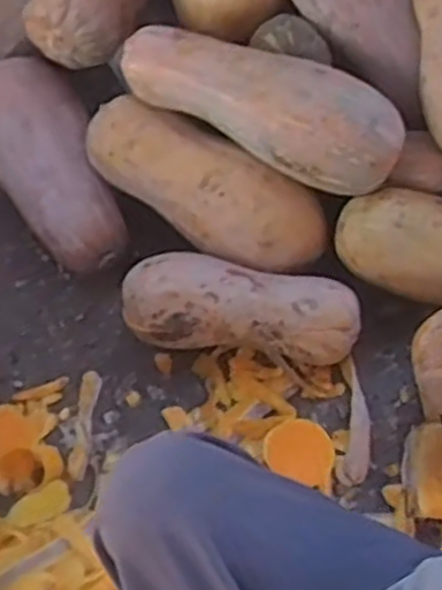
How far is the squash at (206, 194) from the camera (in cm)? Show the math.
Opposite edges: (90, 120), (320, 257)
Real size ≈ 36.9 cm
Apparent size = √((320 − 90)² + (257 − 120)²) = 268 px
Focal length ≈ 820 px
Depth = focal length × real size ÷ apparent size = 820 × 36.9 ÷ 268 = 112.9 cm
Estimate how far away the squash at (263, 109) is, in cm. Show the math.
Opposite edges: (131, 34), (394, 167)
Real size ≈ 39.0 cm
Apparent size = √((394 − 131)² + (167 − 34)²) = 295 px
Depth = focal length × real size ÷ apparent size = 820 × 39.0 ÷ 295 = 108.4 cm
